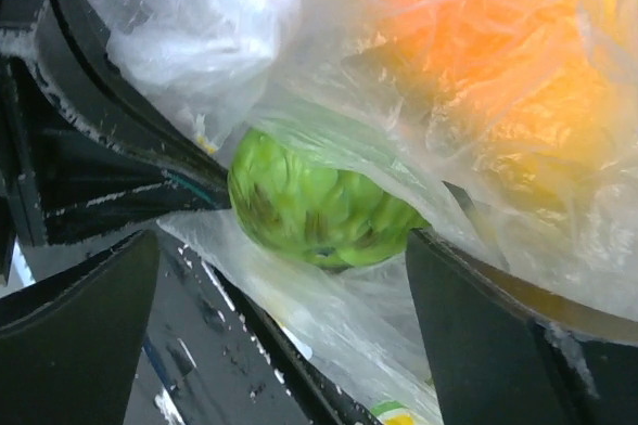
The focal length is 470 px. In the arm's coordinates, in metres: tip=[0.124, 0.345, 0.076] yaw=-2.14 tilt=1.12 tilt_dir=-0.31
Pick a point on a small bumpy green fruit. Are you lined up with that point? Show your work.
Small bumpy green fruit: at (317, 207)
Going straight down, the gripper lands at: (303, 240)
Error right in the picture ≈ 0.009 m
Error up in the picture ≈ 0.010 m
Picture right, in the arm's axes = (cos(yaw), sin(yaw)) = (cos(-2.14), sin(-2.14)) = (-0.539, -0.842)
Picture up, in the arm's axes = (-sin(yaw), cos(yaw)) = (0.842, -0.539)
Move = error right * picture right + error up * picture up = 0.009 * (-0.539, -0.842) + 0.010 * (0.842, -0.539) = (0.004, -0.013) m
Goal = tip + move = (0.124, 0.345) + (0.004, -0.013) = (0.128, 0.332) m
Length of the move = sqrt(0.004^2 + (-0.013)^2) = 0.014 m
Lined up (within 0.02 m)? 0.014 < 0.02, so yes
